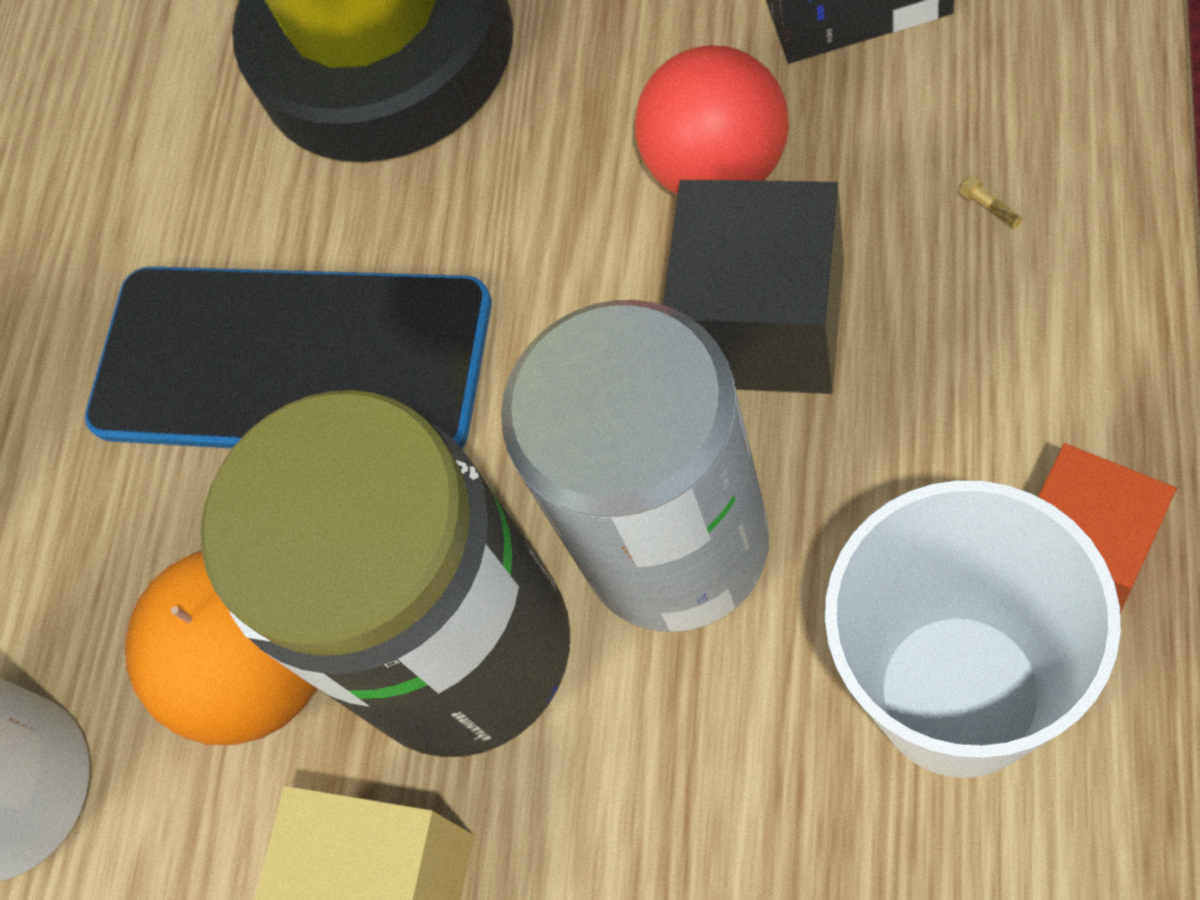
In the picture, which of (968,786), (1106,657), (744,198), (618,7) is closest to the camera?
(1106,657)

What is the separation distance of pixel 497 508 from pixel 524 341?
0.483 ft

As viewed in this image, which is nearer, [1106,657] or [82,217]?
[1106,657]

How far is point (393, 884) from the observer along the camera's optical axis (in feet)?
1.467

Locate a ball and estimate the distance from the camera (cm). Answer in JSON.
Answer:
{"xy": [711, 118], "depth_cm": 52.7}

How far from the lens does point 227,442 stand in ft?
1.857

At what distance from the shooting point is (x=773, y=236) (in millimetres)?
502

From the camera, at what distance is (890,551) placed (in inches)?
17.21

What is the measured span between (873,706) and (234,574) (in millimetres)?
173

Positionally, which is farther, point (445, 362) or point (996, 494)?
point (445, 362)

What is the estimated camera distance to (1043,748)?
18.70 inches

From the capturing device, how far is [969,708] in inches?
18.90

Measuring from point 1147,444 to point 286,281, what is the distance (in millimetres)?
324

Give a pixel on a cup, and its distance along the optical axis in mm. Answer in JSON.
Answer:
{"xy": [972, 624], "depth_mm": 490}

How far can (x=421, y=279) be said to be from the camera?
0.576 metres

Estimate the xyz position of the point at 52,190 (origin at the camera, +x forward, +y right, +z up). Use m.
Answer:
(0.638, -0.233, 0.110)

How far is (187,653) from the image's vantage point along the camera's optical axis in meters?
0.477

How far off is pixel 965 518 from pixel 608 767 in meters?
0.149

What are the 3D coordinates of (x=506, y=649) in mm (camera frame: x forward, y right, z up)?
(447, -28, -59)
